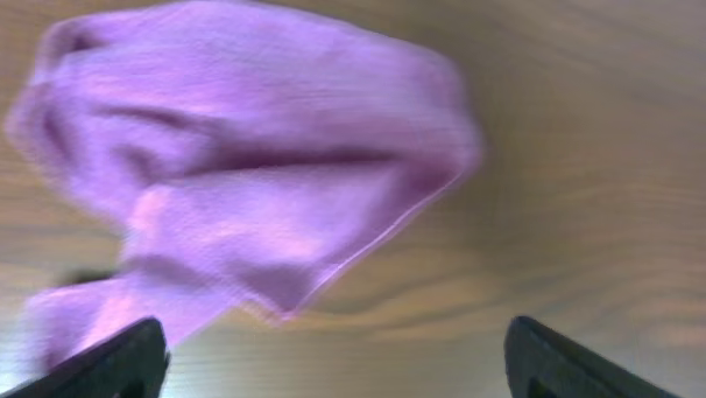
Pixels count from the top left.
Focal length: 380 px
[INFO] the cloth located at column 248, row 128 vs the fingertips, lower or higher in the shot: higher
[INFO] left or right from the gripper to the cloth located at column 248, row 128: left
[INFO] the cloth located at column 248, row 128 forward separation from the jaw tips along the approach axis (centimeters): 16
